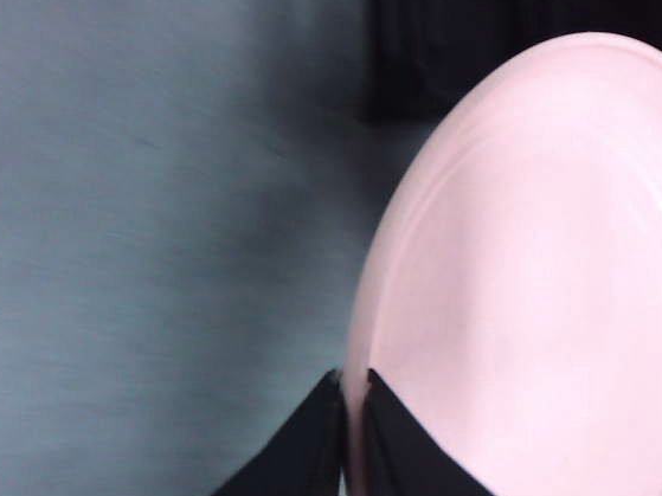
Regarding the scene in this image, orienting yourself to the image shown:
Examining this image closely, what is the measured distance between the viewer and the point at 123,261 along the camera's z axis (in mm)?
308

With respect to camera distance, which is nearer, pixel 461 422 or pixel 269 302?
pixel 461 422

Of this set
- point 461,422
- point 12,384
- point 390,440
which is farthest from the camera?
point 12,384

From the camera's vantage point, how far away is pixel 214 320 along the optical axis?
308 mm

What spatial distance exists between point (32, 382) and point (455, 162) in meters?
0.258

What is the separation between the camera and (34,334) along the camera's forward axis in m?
0.300

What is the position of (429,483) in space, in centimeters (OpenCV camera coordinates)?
(1.4, 3.4, 7.7)

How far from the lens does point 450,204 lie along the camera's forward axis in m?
0.163

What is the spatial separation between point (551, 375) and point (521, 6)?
253mm

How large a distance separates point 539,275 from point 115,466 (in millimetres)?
244

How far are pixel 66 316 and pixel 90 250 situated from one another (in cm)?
3.8

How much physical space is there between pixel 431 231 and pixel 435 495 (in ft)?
0.316

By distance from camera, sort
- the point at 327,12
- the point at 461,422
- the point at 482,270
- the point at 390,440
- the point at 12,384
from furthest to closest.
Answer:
the point at 327,12 > the point at 12,384 > the point at 482,270 > the point at 461,422 > the point at 390,440

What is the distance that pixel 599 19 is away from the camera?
337 mm

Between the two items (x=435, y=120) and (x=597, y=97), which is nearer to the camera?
(x=597, y=97)

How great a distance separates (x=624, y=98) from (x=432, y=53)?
168mm

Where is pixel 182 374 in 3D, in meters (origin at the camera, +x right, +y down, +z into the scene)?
(-0.082, 0.071, 0.302)

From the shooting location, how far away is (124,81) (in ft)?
1.058

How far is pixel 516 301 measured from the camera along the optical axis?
16.9 centimetres

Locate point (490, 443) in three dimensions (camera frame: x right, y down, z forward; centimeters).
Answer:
(4.6, 5.6, 15.3)

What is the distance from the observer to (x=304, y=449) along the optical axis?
8.8 cm

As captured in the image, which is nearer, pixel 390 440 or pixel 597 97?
pixel 390 440

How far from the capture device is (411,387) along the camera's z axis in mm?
139
